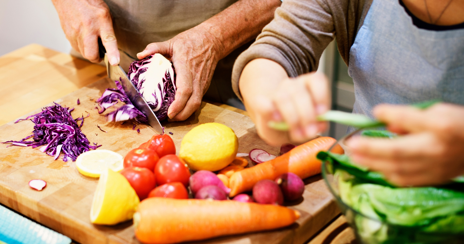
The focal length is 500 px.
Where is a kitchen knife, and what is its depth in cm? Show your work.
Pixel: (130, 89)
Endpoints: (98, 38), (162, 133)
Size in pixels = √((162 − 98)² + (133 − 38)²) = 115 px
Real size ≈ 20.5 cm
Distance from the camera = focal length × real size ÷ size in pixels = 500 × 20.5 ÷ 115 = 89.1 cm
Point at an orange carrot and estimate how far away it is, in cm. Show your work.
Pixel: (282, 165)
Endpoints: (228, 186), (339, 147)
Size in pixels = √((339 − 228)² + (186 − 147)²) = 118 px
Real size ≈ 16.6 cm
Distance from the camera = focal length × real size ÷ size in pixels = 500 × 16.6 ÷ 118 = 70.3 cm
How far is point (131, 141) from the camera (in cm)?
82.6
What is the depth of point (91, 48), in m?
0.953
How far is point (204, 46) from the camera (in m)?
0.919
